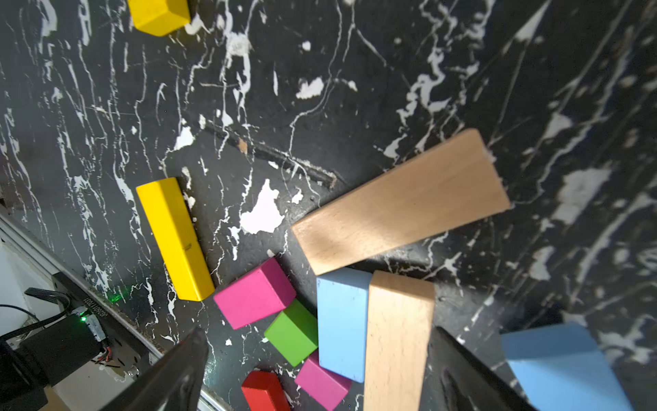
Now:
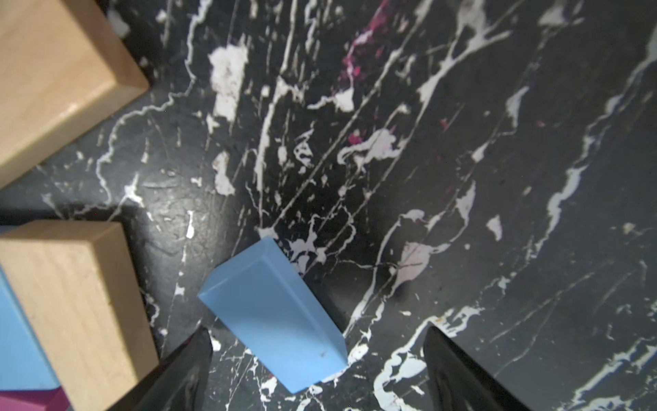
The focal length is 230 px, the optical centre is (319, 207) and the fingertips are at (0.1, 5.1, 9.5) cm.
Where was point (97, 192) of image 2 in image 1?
[423, 260]
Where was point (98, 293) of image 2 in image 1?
[424, 334]
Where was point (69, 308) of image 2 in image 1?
[398, 337]
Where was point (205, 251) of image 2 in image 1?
[497, 319]
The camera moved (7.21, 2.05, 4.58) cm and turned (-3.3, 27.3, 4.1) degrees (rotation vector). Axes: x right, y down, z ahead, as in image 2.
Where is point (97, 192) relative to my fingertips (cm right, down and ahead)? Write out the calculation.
Match in image 1: (423, 260)
Lens distortion: small
With the camera's turn undone = (423, 260) rotated by (3.3, -27.3, -4.1) degrees = (309, 239)
Disparity in x = 309 - 97 = 212 px
Pixels from centre = 309 - 319 = -10 px
Depth = (focal length * move right - pixels from centre * move ahead) / disparity = (230 * 7.21 - (-10) * 4.58) / 212 = (1658.3 - (-45.8)) / 212 = 1704.1 / 212 = 8.0 cm
Right of the camera = (x - centre x) * depth / focal length = (97 - 319) * 8.0 / 230 = -7.7 cm
Down from the camera = (y - centre y) * depth / focal length = (192 - 207) * 8.0 / 230 = -0.5 cm
Offset = (right, down, depth) - fingertips = (-7.7, -0.5, 8.0) - (0.1, 5.1, 9.5) = (-7.8, -5.6, -1.5) cm
Between the fingers? no
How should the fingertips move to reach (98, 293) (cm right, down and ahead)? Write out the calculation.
Match in image 1: (424, 334)
Lens distortion: small
With the camera's turn undone = (424, 334) rotated by (3.3, -27.3, -4.1) degrees = (314, 303)
Disparity in x = 314 - 98 = 216 px
Pixels from centre = 314 - 319 = -5 px
Depth = (focal length * move right - pixels from centre * move ahead) / disparity = (230 * 7.21 - (-5) * 4.58) / 216 = (1658.3 - (-22.9)) / 216 = 1681.2 / 216 = 7.8 cm
Right of the camera ≈ -7.5 cm
Down from the camera ≈ 2.7 cm
Offset = (right, down, depth) - fingertips = (-7.5, 2.7, 7.8) - (0.1, 5.1, 9.5) = (-7.6, -2.4, -1.7) cm
Between the fingers? no
